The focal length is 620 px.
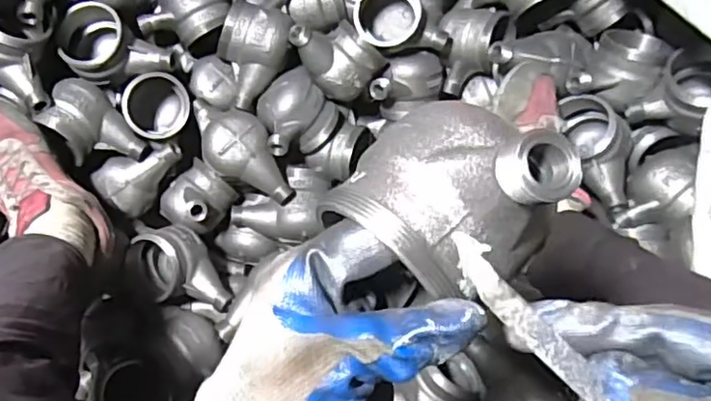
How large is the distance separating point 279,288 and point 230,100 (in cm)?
54.5

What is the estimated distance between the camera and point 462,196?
24.3 centimetres

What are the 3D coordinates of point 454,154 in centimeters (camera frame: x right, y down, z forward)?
(3.7, -1.8, 24.5)

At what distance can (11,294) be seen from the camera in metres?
0.403

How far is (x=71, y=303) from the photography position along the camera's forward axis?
0.465m

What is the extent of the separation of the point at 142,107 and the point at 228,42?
146 mm

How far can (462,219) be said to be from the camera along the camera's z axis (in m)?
0.245

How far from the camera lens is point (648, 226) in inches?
27.34

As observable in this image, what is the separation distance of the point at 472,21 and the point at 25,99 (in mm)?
531

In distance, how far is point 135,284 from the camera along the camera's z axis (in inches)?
28.27

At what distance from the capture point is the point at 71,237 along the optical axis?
56.3 cm

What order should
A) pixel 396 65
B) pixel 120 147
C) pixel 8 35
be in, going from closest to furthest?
pixel 8 35 < pixel 120 147 < pixel 396 65

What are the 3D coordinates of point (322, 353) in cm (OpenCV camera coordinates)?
(-1.3, 5.5, 22.9)

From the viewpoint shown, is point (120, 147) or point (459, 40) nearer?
point (120, 147)

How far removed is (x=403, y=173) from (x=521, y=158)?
0.051 metres

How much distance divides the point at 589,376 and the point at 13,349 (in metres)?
0.286

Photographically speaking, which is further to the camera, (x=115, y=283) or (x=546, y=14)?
(x=546, y=14)

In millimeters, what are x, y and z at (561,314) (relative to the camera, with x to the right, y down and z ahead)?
(78, 43, 256)

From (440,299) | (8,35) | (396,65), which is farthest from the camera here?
(396,65)

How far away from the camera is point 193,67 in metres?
0.761

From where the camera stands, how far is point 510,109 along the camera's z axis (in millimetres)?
692

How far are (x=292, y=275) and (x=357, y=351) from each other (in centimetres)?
4.0

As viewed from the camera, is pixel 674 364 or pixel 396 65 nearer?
pixel 674 364
